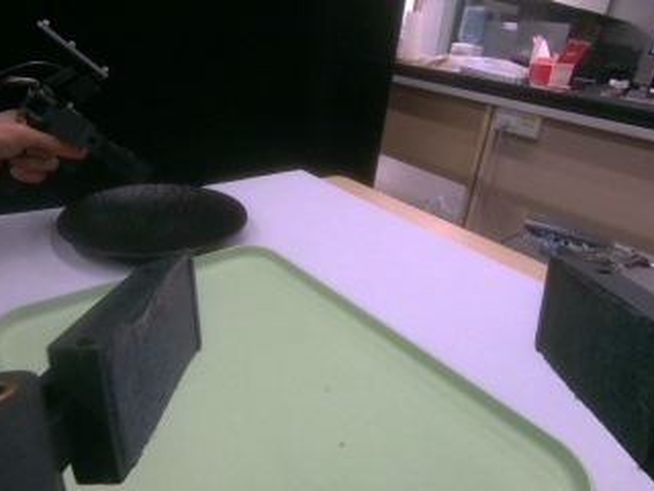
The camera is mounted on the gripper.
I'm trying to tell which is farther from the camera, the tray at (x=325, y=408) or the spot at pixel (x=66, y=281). spot at pixel (x=66, y=281)
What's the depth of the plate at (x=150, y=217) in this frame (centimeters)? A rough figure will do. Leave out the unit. 55
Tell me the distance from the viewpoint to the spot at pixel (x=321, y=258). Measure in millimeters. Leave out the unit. 504
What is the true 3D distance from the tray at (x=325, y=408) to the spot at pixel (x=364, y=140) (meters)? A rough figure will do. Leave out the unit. 0.95
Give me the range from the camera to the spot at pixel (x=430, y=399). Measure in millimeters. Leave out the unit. 323
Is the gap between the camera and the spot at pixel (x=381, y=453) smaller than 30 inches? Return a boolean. True
